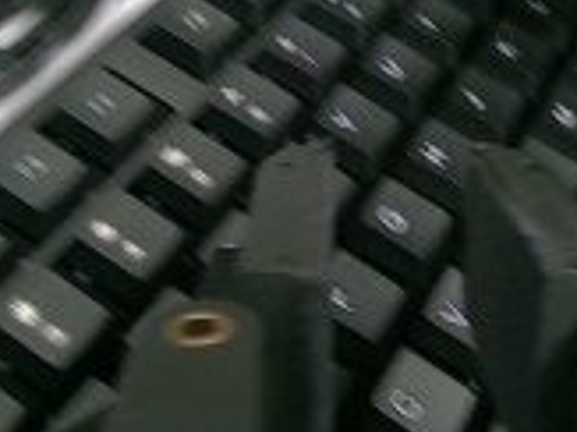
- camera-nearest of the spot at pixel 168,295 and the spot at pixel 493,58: the spot at pixel 168,295
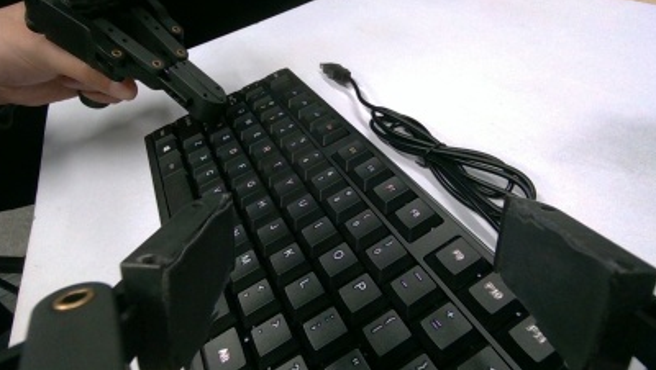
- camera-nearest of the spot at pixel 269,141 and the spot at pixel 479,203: the spot at pixel 479,203
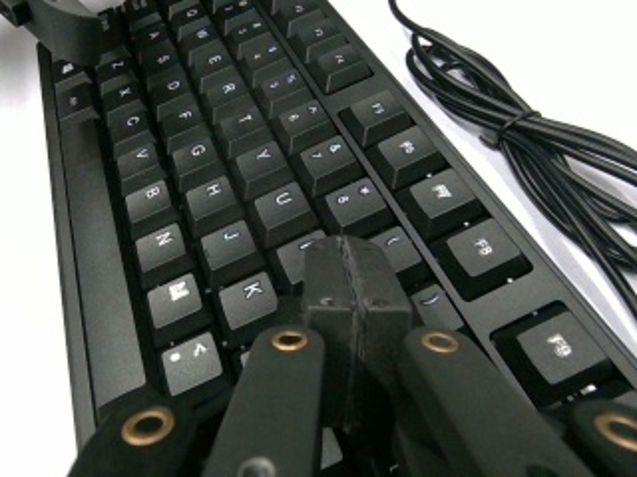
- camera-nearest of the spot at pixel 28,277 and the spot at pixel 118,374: the spot at pixel 118,374
